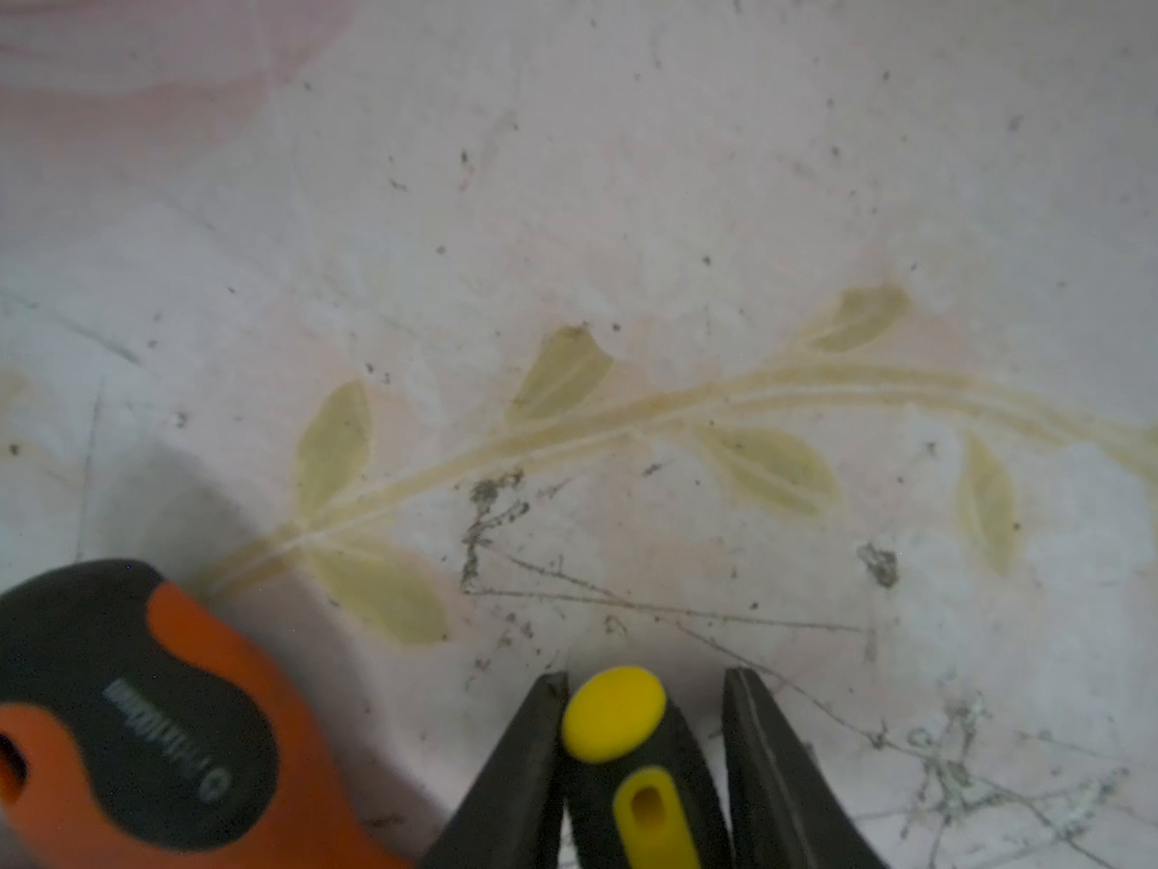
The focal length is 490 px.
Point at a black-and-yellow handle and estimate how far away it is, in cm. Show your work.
Pixel: (639, 786)
Edge pixels: (564, 791), (704, 761)
Apparent size = sqrt((704 - 564)**2 + (791 - 761)**2) = 143 px
Real size ~ 2.3 cm
Distance = focal length * real size / apparent size = 490 * 2.3 / 143 = 7.9 cm
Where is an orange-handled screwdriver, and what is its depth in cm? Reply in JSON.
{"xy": [142, 740], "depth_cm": 7.1}
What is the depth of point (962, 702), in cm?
10.0
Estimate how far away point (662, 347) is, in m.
0.09
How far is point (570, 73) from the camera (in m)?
0.09
